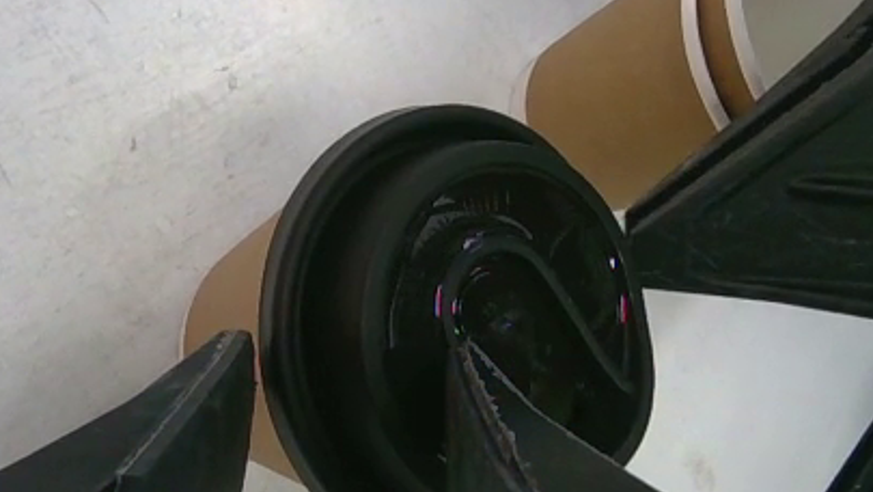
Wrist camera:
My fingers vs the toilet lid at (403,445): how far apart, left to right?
I can't spot any toilet lid.
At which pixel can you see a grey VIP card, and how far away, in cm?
No grey VIP card in view, so I can't say.
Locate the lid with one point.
(397,359)
